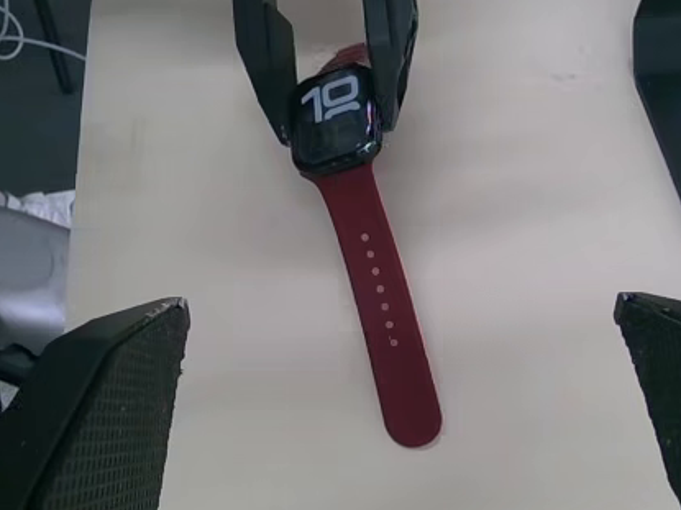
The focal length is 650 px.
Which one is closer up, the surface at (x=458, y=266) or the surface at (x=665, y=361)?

The surface at (x=665, y=361).

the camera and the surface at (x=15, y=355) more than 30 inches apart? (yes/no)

No

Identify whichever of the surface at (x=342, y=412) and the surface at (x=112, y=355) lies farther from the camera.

The farther one is the surface at (x=342, y=412).

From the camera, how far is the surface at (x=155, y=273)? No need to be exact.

It's roughly 11 inches from the lens.

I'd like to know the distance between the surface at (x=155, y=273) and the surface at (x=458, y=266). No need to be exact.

Around 5 inches, point to point.

